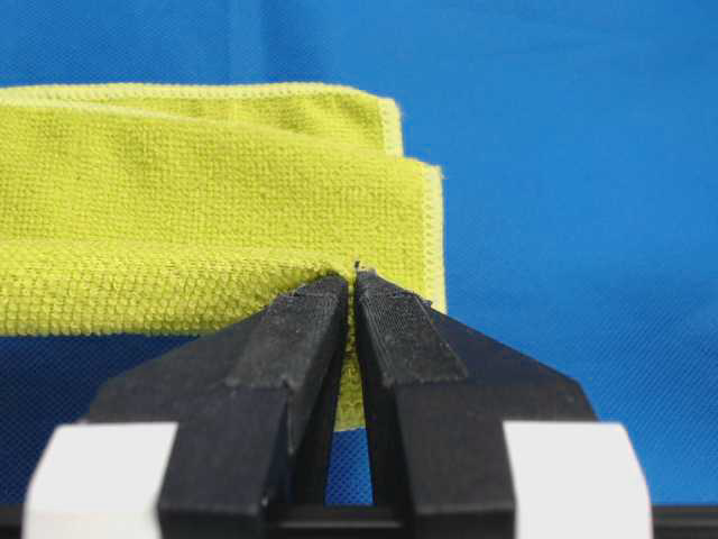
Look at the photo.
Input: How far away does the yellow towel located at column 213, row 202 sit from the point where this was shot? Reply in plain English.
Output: The depth is 197 mm.
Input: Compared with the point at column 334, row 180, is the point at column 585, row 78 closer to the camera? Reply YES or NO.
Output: NO.
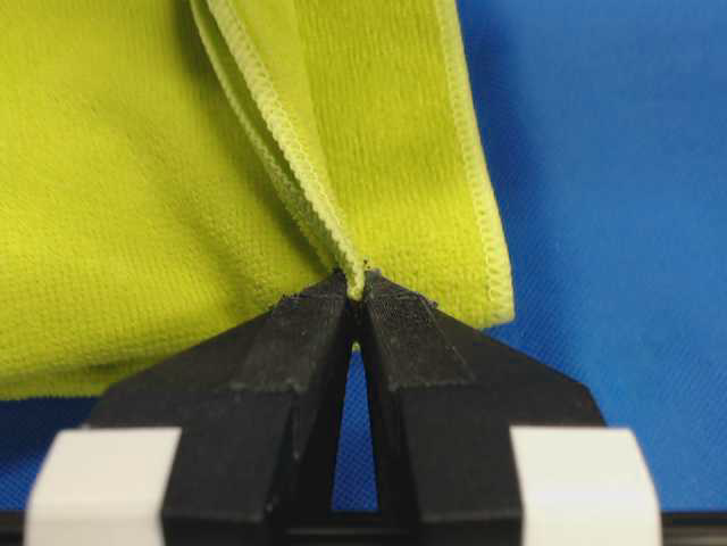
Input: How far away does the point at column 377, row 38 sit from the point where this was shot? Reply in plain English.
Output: The depth is 177 mm.
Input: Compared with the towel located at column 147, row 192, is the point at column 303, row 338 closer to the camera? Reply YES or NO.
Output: YES.
